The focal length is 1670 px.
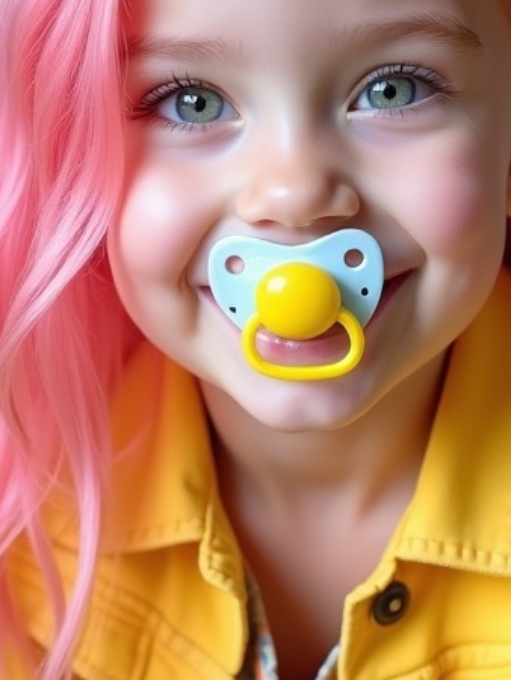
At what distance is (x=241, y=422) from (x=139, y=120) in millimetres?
143

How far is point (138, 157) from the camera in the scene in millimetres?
596

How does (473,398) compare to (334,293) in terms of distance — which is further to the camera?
(473,398)

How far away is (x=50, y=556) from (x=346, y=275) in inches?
7.4

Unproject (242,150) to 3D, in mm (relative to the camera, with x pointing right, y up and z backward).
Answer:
(-4, 65, -570)

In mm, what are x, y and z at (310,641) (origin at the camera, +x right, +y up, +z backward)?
(23, -124, -689)

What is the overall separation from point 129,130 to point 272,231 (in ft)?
0.23

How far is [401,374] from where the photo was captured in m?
0.59

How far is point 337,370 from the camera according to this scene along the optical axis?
0.56 metres

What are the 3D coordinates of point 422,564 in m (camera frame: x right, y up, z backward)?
(0.06, -0.09, -0.64)

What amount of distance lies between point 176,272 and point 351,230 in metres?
0.07

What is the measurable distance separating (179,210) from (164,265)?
0.07 ft

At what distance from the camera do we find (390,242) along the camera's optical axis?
0.57m

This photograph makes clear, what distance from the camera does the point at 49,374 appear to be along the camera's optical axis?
666 millimetres

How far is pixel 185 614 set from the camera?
68cm

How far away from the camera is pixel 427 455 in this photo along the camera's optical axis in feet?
2.15

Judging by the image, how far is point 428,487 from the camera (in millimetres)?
643

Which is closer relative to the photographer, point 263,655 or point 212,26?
point 212,26

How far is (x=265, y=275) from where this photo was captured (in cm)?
56

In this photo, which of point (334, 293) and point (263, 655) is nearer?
point (334, 293)

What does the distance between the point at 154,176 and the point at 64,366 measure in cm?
11
